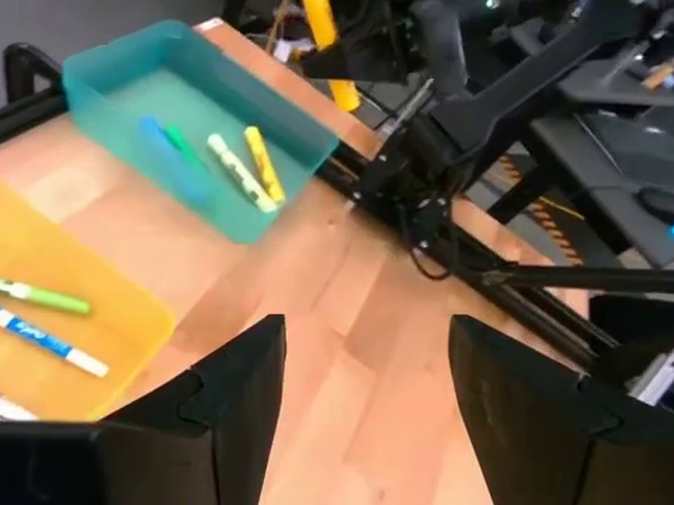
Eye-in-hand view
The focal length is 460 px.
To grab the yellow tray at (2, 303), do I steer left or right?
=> left
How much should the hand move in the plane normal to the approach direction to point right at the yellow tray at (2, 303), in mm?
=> left by 252 millimetres / down by 97 millimetres
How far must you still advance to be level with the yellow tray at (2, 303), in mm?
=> 217 millimetres
